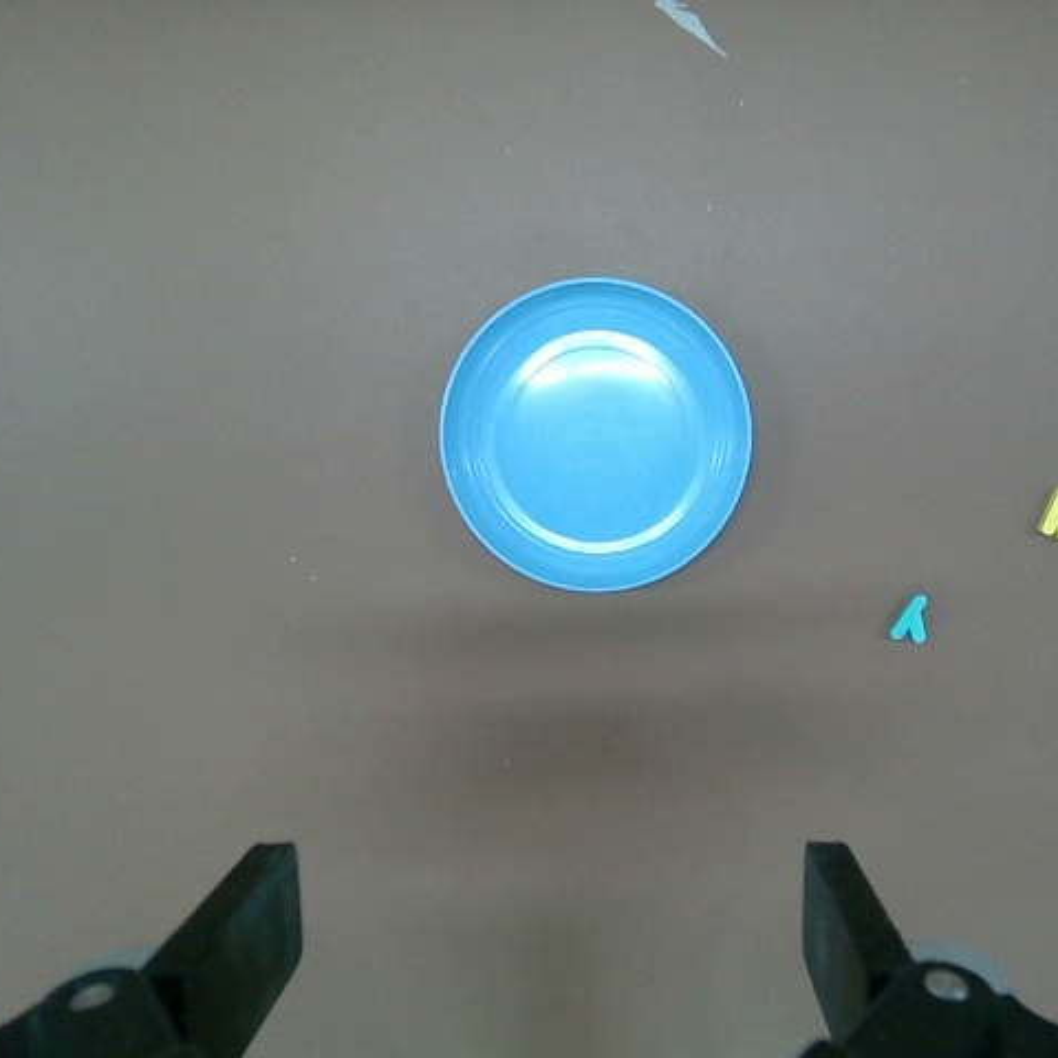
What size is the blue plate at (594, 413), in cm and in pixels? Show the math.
Physical size ~ 19.7 cm
Opposite edges: (596, 278), (596, 591)
Apparent size = 591 - 278 = 313 px
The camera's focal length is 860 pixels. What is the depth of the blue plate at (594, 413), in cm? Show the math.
Depth = focal length * physical size / apparent size = 860 * 19.7 / 313 = 54.1 cm
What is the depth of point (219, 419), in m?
0.57
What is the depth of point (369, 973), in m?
0.62
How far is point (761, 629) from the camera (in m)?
0.58
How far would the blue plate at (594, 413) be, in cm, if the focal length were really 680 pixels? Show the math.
Depth = focal length * physical size / apparent size = 680 * 19.7 / 313 = 42.8 cm
